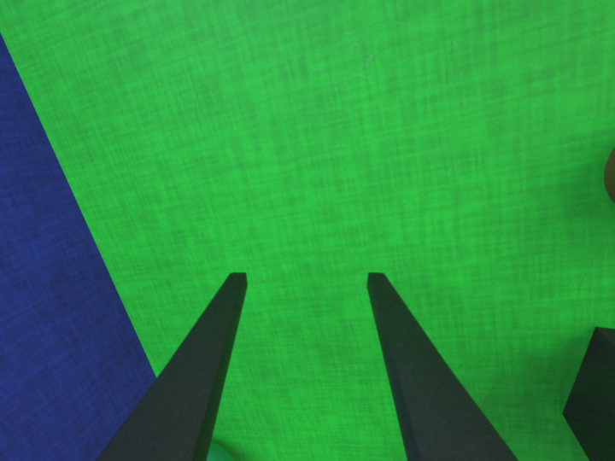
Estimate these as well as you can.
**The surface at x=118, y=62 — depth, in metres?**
0.154

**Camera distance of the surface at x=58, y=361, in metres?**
0.375

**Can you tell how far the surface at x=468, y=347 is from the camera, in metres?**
0.163

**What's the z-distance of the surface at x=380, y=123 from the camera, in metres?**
0.137

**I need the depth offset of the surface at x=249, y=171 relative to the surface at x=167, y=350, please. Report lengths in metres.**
-0.056

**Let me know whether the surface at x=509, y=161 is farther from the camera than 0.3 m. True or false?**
false

